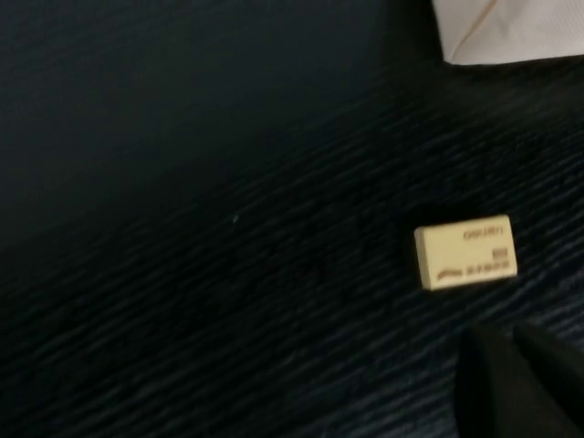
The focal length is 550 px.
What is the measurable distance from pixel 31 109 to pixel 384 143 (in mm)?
134

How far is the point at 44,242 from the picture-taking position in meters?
0.203

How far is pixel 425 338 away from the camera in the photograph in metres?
0.211

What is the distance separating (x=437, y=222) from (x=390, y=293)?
0.033 meters

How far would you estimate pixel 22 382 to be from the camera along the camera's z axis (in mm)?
200

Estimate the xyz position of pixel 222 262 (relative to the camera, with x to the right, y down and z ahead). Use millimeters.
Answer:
(-25, 14, 207)

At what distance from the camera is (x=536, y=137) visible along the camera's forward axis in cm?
21.8

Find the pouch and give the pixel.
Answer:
[511, 27]

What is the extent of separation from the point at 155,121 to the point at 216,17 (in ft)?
0.154

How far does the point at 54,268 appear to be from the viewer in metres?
0.203

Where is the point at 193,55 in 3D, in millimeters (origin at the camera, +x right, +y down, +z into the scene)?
(-36, -66, 212)

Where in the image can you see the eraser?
[465,251]

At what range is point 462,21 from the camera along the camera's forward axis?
0.197 metres

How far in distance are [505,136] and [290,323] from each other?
11.1cm

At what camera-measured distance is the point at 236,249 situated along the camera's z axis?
0.681 ft

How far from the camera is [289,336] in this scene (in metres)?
0.207
